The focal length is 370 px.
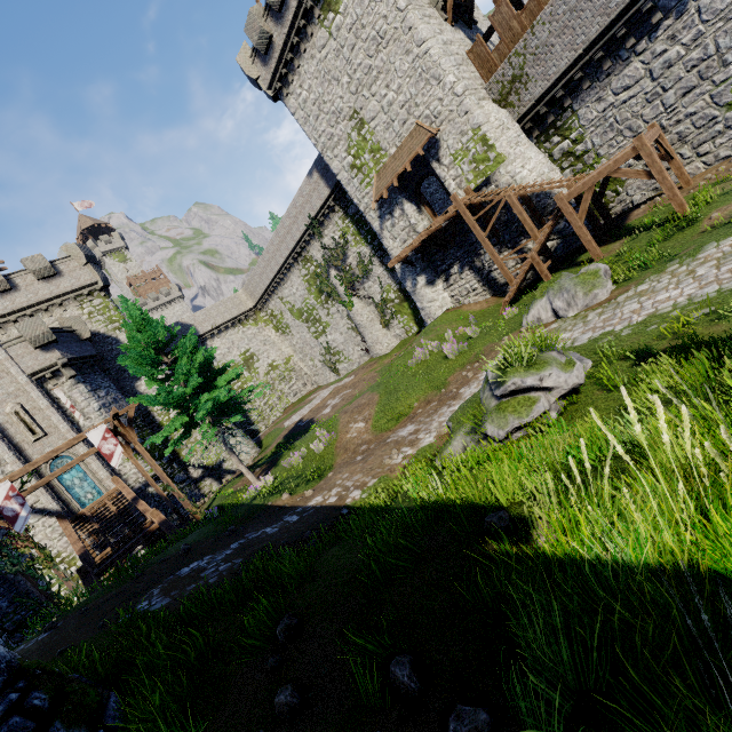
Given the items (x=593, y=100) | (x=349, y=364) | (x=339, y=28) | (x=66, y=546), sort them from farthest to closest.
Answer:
(x=349, y=364), (x=66, y=546), (x=339, y=28), (x=593, y=100)

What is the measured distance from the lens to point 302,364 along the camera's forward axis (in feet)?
157

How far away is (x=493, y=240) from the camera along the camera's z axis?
21328 mm

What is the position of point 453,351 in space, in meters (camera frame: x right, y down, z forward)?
(4.10, -0.67, 17.14)

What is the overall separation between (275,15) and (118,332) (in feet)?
83.0

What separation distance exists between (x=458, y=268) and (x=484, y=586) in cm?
2282

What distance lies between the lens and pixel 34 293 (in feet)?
92.1

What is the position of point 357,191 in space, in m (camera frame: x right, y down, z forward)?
(-0.60, -12.14, 25.48)

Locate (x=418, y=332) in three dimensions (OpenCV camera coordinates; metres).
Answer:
(4.59, -2.98, 32.28)

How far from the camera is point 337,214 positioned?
31.4m

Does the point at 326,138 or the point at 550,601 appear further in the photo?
the point at 326,138

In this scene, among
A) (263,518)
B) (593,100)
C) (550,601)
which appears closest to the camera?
(550,601)

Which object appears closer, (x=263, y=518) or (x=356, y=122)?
(x=263, y=518)

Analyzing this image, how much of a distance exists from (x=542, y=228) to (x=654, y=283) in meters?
8.68

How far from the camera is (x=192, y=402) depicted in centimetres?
1744

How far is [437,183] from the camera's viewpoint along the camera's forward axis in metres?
29.5

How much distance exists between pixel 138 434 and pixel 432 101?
29.0 meters

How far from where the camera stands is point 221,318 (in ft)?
144

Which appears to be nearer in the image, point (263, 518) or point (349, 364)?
point (263, 518)

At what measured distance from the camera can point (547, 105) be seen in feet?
61.3

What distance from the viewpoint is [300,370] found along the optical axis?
47656 millimetres

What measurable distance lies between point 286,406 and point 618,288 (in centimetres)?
3764

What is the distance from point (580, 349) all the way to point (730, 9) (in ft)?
47.4
